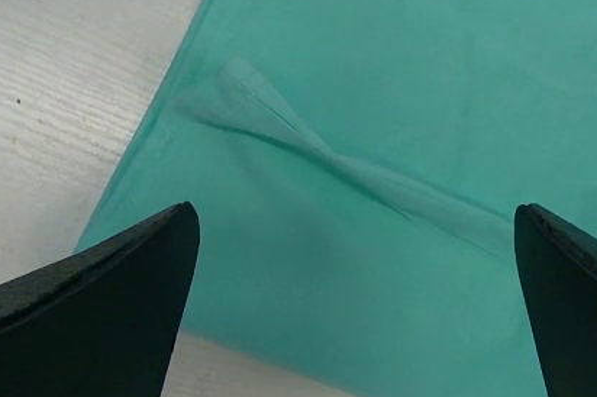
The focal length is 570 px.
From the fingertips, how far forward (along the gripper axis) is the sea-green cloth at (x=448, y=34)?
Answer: 15.8 cm forward.
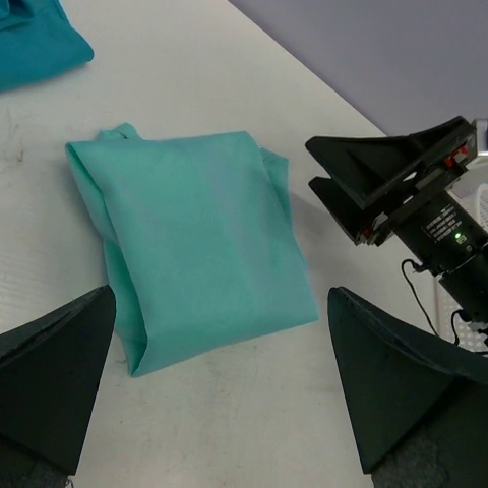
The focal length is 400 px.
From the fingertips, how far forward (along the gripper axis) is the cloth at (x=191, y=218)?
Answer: 14.7 cm forward.
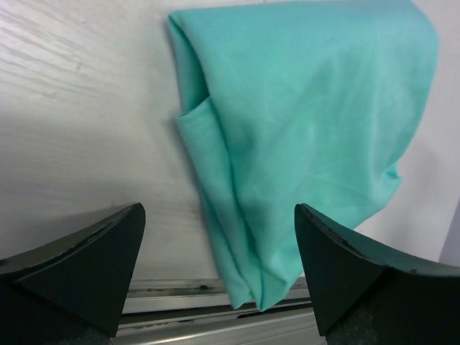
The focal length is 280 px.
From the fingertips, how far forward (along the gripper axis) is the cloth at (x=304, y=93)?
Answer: 5.6 cm forward.
